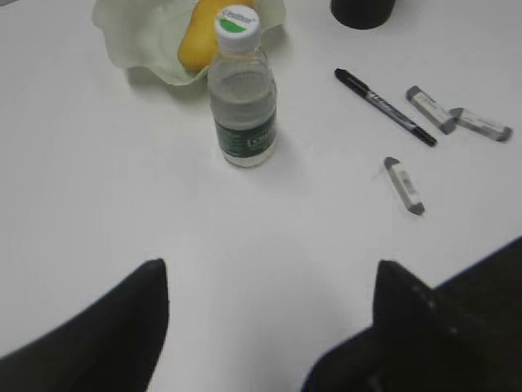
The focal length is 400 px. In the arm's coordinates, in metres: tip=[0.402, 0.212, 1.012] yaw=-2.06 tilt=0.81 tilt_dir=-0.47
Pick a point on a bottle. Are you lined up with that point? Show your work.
Bottle: at (242, 98)
Spot straight below the gripper: (267, 347)
Gap right in the image ≈ -0.021 m
Gap up in the image ≈ 0.174 m
Image right, in the arm's axes = (cos(yaw), sin(yaw)) = (cos(-2.06), sin(-2.06)) = (-0.470, -0.883)
Image up, in the arm's axes = (-sin(yaw), cos(yaw)) = (0.883, -0.470)
Move = gap right × image right + gap up × image up = -0.021 × (-0.470, -0.883) + 0.174 × (0.883, -0.470) = (0.164, -0.063) m
Target = tip + move = (0.402, 0.212) + (0.164, -0.063) = (0.566, 0.149) m
Length of the move = √(0.164² + (-0.063)²) = 0.176 m
Lined up (within 0.02 m)? 0.176 ≥ 0.02, so no
